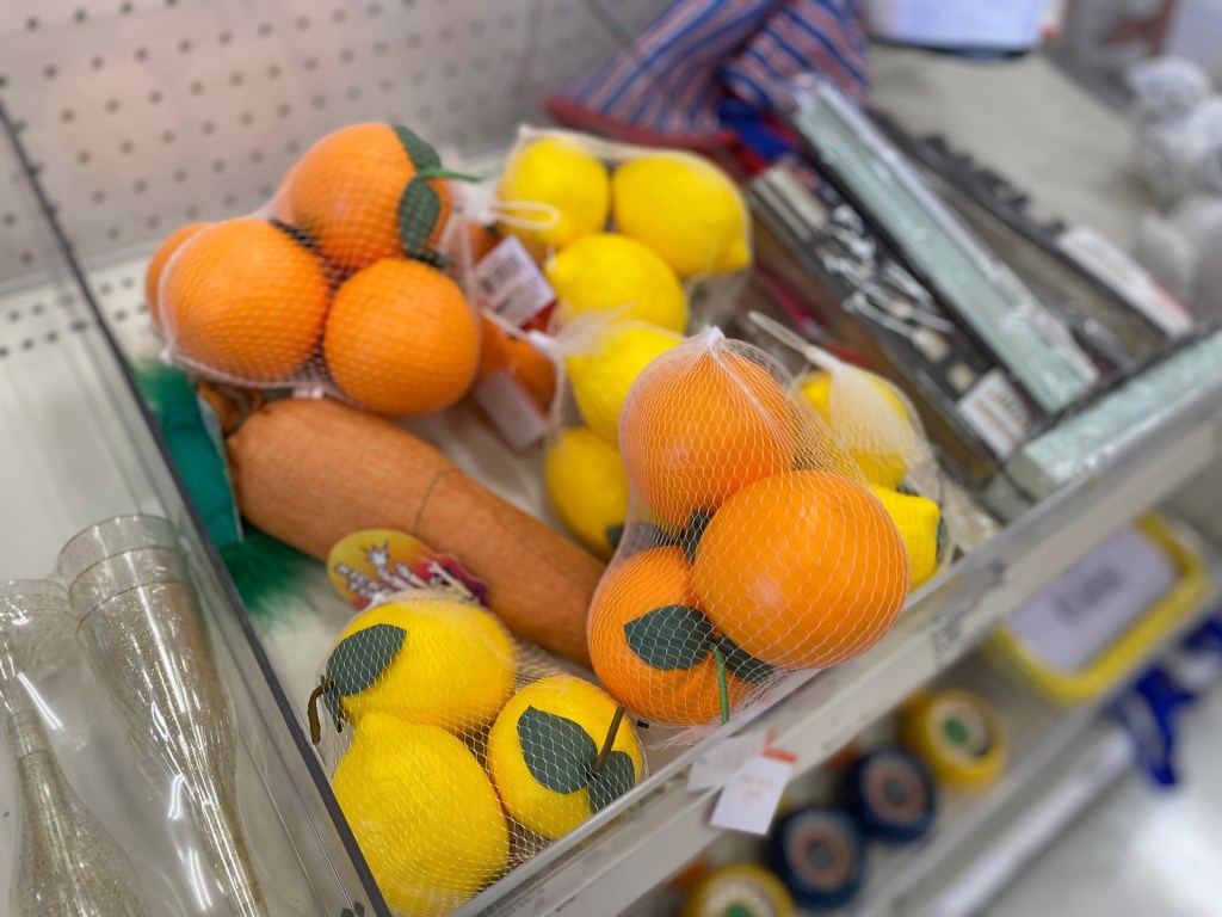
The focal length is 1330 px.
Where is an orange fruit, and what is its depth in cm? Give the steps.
Pixel: (802, 568)
Edge pixels: (695, 566), (909, 571)
Apparent size = sqrt((909 - 695)^2 + (571 - 566)^2) = 214 px
Physical size: about 7.5 cm
Depth = focal length * physical size / apparent size = 1330 * 7.5 / 214 = 46.6 cm
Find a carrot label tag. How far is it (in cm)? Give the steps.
Pixel: (396, 568)
Edge pixels: (326, 559), (487, 583)
Apparent size = sqrt((487 - 326)^2 + (583 - 559)^2) = 163 px
Physical size: about 6.7 cm
Depth = focal length * physical size / apparent size = 1330 * 6.7 / 163 = 54.7 cm
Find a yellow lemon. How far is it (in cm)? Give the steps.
Pixel: (424, 664)
Edge pixels: (326, 666), (514, 664)
Apparent size = sqrt((514 - 326)^2 + (666 - 664)^2) = 188 px
Physical size: about 6.9 cm
Depth = focal length * physical size / apparent size = 1330 * 6.9 / 188 = 48.8 cm
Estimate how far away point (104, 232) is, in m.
0.69
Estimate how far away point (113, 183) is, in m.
0.68
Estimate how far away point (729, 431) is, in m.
0.48
